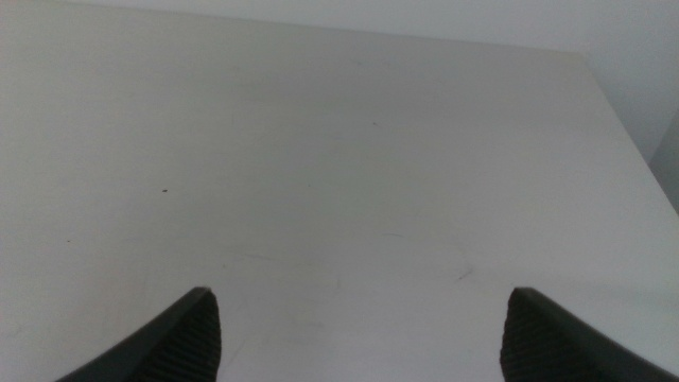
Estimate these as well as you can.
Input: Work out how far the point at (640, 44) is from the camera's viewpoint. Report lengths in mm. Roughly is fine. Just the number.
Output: 568
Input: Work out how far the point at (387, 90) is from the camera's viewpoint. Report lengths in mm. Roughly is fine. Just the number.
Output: 475
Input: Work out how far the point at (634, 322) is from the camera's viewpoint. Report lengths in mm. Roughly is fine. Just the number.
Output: 280
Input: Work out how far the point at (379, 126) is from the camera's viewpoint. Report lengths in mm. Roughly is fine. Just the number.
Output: 423
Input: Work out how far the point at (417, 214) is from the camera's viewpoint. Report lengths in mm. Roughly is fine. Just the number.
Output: 338
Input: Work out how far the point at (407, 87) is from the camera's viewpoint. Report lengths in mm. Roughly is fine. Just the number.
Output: 482
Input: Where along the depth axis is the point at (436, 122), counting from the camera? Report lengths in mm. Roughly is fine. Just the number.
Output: 434
